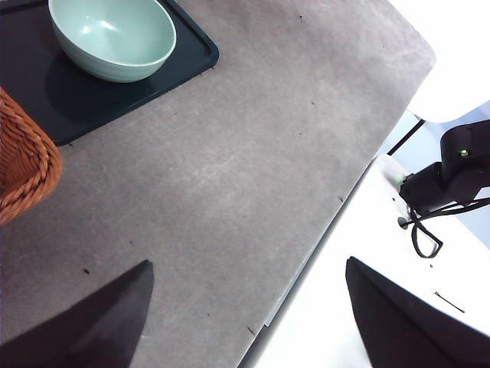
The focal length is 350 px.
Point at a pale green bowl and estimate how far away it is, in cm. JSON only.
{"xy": [113, 36], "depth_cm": 40.7}
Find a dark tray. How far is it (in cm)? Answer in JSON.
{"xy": [69, 100], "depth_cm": 34.9}
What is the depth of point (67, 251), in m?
0.292
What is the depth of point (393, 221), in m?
0.503
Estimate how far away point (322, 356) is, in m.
0.359
